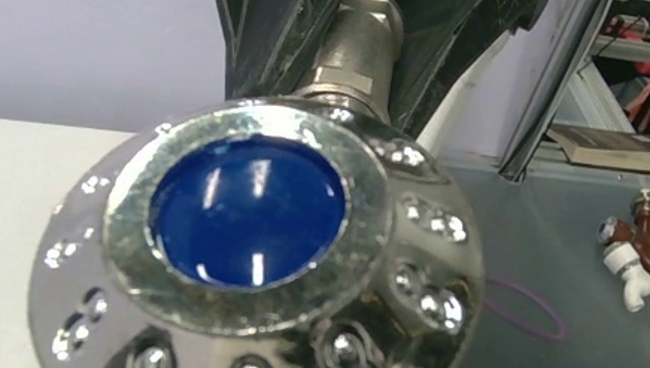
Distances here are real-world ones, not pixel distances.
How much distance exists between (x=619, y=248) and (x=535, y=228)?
103 millimetres

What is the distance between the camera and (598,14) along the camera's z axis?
0.747m

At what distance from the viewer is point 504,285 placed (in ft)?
2.473

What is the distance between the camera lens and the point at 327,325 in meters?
0.063

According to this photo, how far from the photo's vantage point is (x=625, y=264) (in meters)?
0.776

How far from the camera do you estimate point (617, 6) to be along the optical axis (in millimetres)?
1326

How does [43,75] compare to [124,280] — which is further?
[43,75]

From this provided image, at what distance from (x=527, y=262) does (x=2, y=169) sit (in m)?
0.633

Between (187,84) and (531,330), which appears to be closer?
(531,330)

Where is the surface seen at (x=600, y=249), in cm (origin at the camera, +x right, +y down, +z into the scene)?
(35.5, 8.6, 83.0)

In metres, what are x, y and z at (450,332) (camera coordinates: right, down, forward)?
(0.013, 0.015, 0.065)

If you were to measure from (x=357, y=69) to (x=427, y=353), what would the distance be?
0.325 ft

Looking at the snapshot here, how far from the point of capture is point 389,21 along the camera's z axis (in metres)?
0.168

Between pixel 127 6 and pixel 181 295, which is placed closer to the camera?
pixel 181 295

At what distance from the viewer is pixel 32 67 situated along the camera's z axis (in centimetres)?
82.8

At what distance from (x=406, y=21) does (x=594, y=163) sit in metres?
0.865

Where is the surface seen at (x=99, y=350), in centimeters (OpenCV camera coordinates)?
(-2.3, 1.7, 6.4)

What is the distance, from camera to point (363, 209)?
7.0cm

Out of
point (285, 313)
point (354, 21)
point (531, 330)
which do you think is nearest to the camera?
point (285, 313)

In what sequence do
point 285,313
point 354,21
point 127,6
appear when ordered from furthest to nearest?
point 127,6 > point 354,21 > point 285,313

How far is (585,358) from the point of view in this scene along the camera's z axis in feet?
2.275
